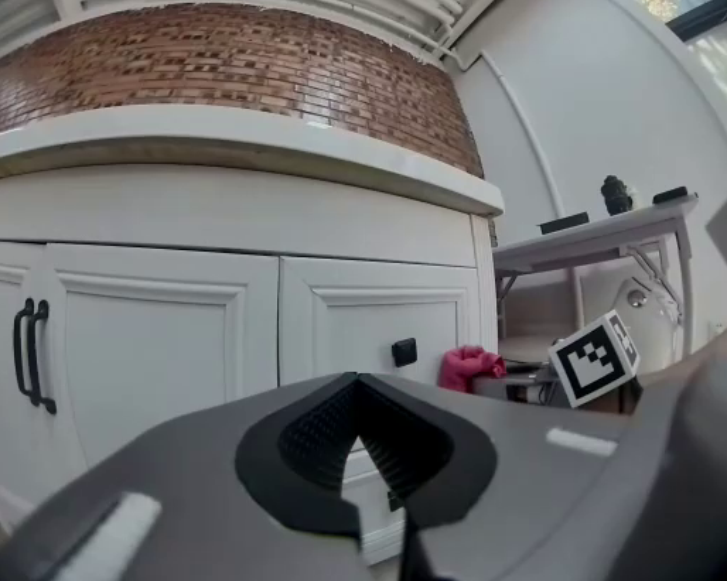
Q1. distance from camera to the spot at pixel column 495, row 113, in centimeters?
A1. The spot at pixel column 495, row 113 sits about 99.4 cm away.

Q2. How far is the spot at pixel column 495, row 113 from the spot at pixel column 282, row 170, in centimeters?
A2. Roughly 159.3 cm in a straight line.

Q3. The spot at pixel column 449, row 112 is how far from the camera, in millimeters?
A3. 1081 mm from the camera.

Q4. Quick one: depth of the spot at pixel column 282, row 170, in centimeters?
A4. 20.0 cm from the camera.

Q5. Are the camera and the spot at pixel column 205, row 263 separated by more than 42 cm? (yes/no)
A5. no

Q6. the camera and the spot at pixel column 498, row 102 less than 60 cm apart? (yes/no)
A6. no

